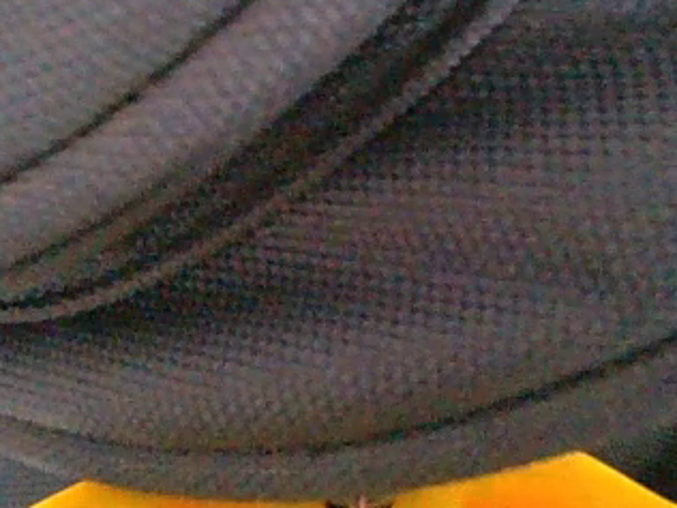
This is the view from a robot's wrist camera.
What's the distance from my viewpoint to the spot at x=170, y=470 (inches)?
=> 2.8 in
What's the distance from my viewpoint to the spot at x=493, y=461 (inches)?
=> 2.5 in
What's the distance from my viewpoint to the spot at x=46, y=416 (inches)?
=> 3.0 in
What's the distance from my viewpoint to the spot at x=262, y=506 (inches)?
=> 2.8 in
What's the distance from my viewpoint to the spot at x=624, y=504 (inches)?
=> 2.7 in
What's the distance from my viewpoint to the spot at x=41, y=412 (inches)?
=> 3.0 in
